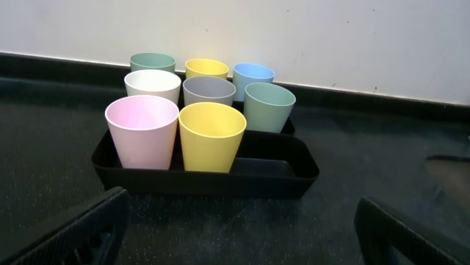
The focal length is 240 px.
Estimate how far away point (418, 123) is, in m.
0.535
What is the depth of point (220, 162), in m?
0.261
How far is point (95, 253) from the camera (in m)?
0.089
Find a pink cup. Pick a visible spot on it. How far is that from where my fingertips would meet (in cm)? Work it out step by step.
Where the fingertips would meet: at (230, 221), depth ≈ 9.6 cm
Pink cup: at (143, 132), depth ≈ 23.2 cm
Ahead = object depth - fingertip depth = 23.2 - 9.6 = 13.6 cm
Right of the fingertips ≈ -8.4 cm
Down from the fingertips ≈ -3.6 cm
Total distance = √(ahead² + right² + down²) = √(13.6² + (-8.4)² + (-3.6)²) = 16.4 cm
